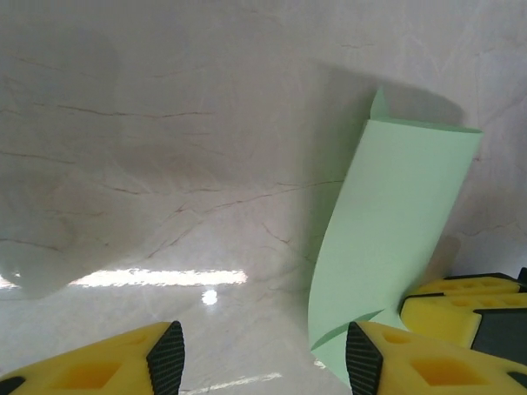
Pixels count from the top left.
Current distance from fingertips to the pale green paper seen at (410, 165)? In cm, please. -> ~10.9 centimetres
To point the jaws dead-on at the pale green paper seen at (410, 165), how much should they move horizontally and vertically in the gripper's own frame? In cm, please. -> 6.8 centimetres right, then 2.2 centimetres up
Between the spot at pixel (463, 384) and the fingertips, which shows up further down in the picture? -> the spot at pixel (463, 384)
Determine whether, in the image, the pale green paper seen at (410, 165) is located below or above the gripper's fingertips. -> above
